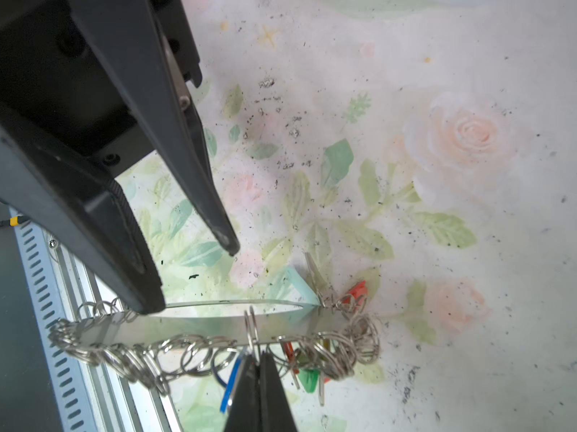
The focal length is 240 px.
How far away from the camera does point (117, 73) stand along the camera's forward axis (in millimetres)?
64

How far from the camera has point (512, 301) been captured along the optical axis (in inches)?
9.00

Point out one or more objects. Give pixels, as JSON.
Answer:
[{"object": "blue tag", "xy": [230, 385]}, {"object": "flat grey hoop", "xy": [205, 328]}]

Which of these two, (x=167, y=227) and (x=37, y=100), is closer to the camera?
(x=37, y=100)

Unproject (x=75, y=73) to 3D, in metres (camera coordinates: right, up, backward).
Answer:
(-0.073, 0.046, -0.077)

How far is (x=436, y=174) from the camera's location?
25.6cm

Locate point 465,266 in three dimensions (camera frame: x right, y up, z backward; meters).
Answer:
(0.155, -0.044, -0.237)

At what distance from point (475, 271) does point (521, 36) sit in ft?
0.736

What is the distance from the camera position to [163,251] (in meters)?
0.258

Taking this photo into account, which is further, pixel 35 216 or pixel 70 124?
pixel 70 124

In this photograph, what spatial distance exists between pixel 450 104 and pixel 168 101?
289 mm

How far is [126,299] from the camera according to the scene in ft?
0.215

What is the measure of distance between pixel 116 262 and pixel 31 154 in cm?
3.7

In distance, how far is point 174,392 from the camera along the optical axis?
22.8cm

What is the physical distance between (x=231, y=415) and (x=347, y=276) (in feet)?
0.637

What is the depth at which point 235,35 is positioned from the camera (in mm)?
310

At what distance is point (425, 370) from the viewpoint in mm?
220

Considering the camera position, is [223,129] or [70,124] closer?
[70,124]
